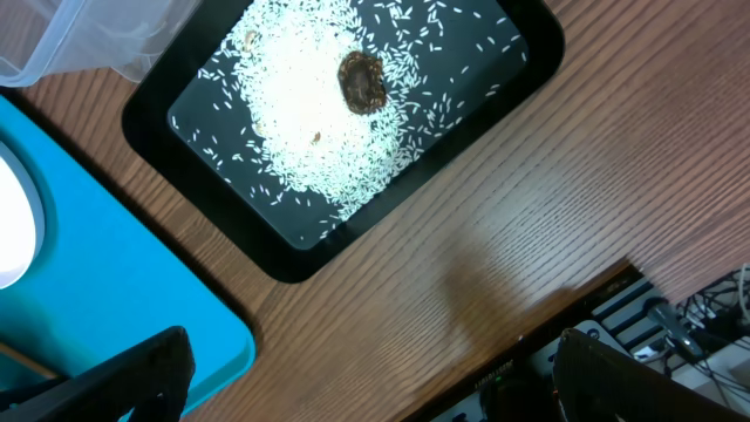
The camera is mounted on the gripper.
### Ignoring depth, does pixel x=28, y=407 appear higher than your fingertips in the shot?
No.

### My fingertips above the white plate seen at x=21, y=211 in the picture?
No.

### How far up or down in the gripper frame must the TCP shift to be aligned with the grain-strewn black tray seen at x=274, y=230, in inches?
Down 3 inches.

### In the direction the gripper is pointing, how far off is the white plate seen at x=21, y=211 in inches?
About 10 inches.

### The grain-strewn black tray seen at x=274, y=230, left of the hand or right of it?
Left.

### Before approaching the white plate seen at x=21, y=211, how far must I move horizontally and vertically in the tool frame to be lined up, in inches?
Left 13 inches / down 3 inches.

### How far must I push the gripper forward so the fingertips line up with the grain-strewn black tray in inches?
About 9 inches.

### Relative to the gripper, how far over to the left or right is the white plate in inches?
Left 13 inches.

